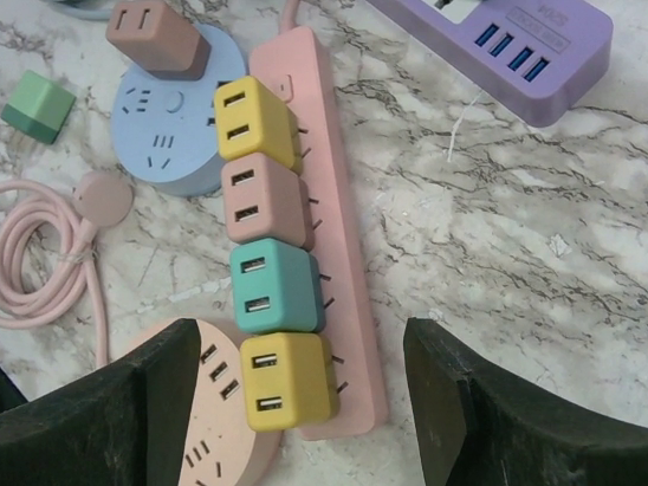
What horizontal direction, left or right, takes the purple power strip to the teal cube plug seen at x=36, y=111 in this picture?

left

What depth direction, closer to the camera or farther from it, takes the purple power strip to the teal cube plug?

farther

